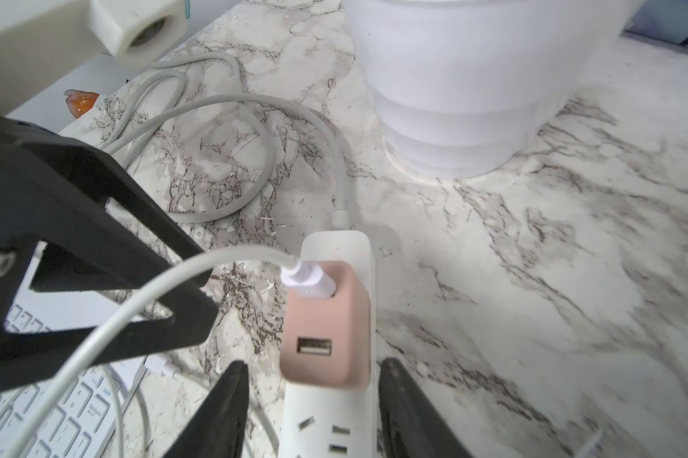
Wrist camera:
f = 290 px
If you faced the camera, which of your ears, right or left, would be nearer to the white flower pot seen at (469, 73)?
[A] left [B] right

[A] left

For the part of the white flower pot seen at (469, 73) to be deleted by the crop, which half of the frame should be trimmed off, left or right?
[A] left [B] right

[B] right

